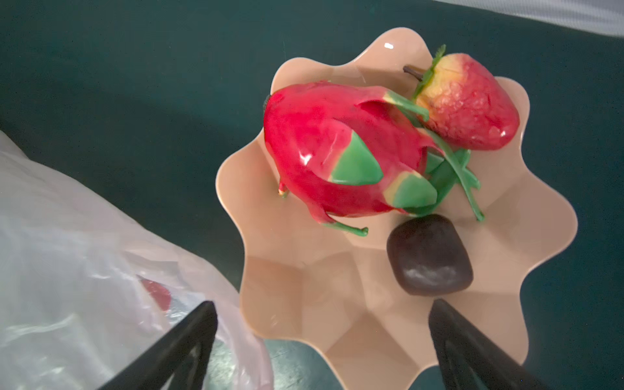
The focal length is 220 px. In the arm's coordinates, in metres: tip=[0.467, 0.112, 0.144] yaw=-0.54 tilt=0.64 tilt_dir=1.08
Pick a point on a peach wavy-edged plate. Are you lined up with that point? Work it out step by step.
Peach wavy-edged plate: pixel (323, 295)
Going straight down, the gripper lands at: (320, 269)
Error right in the image ≈ 0.003 m
Error up in the image ≈ -0.020 m
Image right, in the arm's axes = (cos(yaw), sin(yaw)) = (cos(-0.54), sin(-0.54)) = (0.858, -0.514)
Image up, in the arm's axes = (-sin(yaw), cos(yaw)) = (0.514, 0.858)
Move = error right × image right + error up × image up = 0.003 × (0.858, -0.514) + (-0.020) × (0.514, 0.858) = (-0.008, -0.019) m
Target = tip + move = (0.467, 0.112) + (-0.008, -0.019) = (0.459, 0.093) m
Distance to move = √((-0.008)² + (-0.019)²) = 0.021 m
Lined up (within 0.02 m)? 0.021 ≥ 0.02, so no
